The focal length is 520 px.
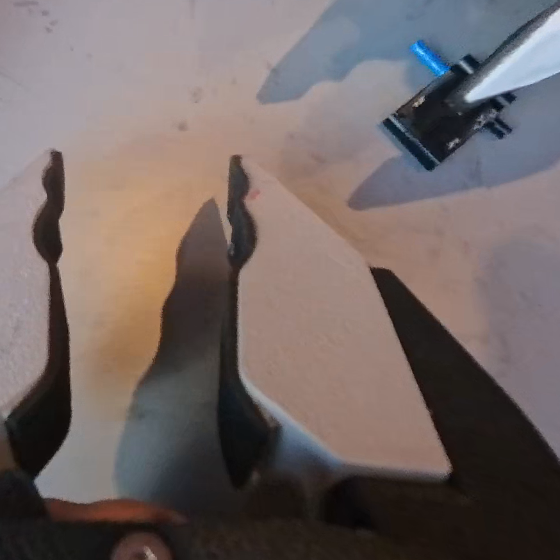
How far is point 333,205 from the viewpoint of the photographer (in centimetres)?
18.5

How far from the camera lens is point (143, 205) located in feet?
0.525

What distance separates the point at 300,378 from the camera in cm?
7.9

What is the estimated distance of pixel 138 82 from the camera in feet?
0.550

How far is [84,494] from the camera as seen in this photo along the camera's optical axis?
0.454 ft

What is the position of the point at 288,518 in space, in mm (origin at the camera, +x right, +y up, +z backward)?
(-1, -25, -63)

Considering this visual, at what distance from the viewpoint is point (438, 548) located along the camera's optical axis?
0.066m

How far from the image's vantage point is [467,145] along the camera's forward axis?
211 millimetres

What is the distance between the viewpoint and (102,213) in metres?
0.154

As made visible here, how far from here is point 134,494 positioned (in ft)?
0.470
